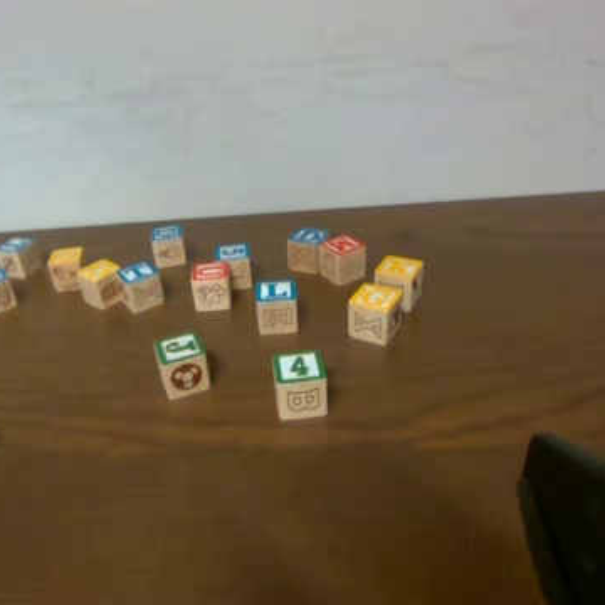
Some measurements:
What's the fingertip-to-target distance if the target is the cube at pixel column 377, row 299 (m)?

~0.312 m.

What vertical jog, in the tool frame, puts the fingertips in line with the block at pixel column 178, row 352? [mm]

111 mm down.

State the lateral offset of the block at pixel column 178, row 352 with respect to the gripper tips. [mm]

34 mm left.

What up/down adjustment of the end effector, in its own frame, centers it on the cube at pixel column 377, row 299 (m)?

0.089 m down.

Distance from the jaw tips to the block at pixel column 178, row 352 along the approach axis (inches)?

~9.6 in.

